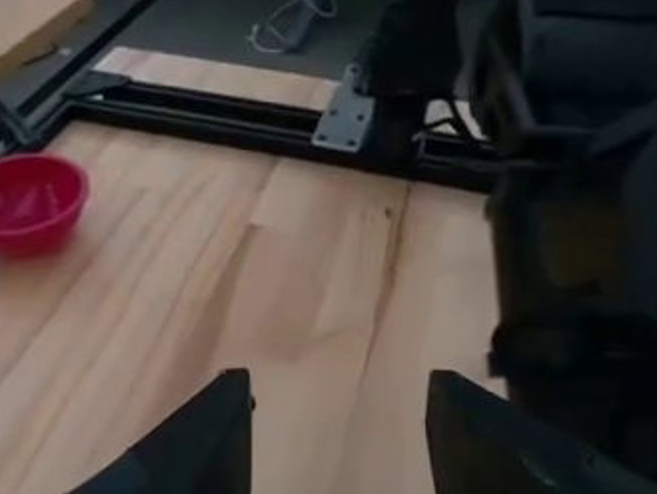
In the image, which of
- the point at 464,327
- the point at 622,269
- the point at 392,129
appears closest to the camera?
the point at 622,269

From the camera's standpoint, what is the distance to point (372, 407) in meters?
0.466

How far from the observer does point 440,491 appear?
0.099 meters

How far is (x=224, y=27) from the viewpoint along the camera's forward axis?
2.846 metres

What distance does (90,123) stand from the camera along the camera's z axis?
28.50 inches

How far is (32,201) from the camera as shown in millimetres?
603

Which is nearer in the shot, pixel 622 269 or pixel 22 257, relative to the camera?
pixel 622 269

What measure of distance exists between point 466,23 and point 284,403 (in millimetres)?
350

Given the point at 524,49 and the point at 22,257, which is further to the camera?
the point at 22,257

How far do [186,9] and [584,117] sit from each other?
3019 millimetres

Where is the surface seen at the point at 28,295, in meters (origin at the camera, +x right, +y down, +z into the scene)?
(-0.250, 0.040, 0.525)

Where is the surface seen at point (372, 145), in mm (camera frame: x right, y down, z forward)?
(44, -104, 678)

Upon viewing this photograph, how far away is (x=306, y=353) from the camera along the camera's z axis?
49.9 cm

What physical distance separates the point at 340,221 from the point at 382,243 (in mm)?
48

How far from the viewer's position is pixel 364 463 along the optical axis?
43.1cm

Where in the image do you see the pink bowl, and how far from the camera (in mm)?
(16, 201), 600 mm

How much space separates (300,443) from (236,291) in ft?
0.510

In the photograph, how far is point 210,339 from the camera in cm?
50.3
